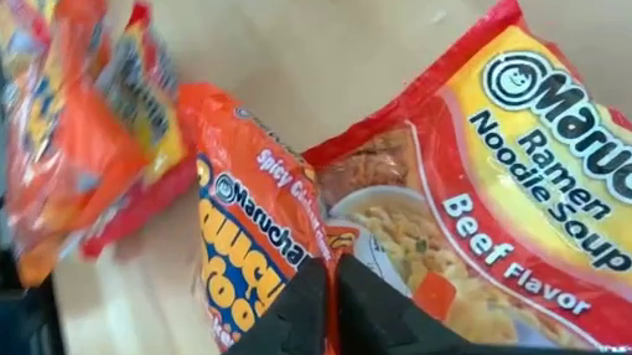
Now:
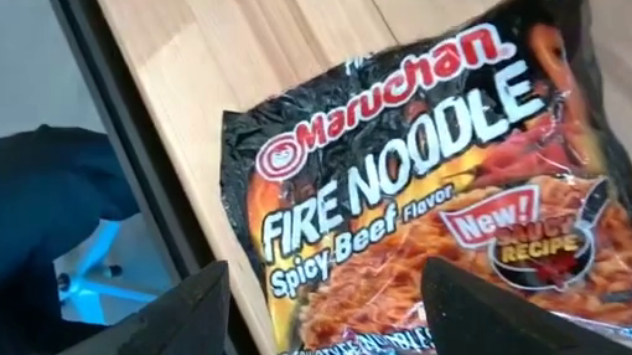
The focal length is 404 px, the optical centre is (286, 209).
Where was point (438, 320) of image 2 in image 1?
on the gripper
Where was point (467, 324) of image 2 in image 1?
on the gripper
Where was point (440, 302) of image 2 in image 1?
on the gripper
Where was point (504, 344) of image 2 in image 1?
on the gripper
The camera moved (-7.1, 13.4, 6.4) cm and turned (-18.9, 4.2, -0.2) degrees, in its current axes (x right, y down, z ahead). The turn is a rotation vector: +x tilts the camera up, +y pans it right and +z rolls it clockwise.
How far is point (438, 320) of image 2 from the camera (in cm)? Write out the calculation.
In image 1: it moves with the camera, so can't triangulate
Depth ≈ 9.5 cm
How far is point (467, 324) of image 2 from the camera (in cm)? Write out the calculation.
In image 1: it moves with the camera, so can't triangulate
Depth ≈ 8.2 cm
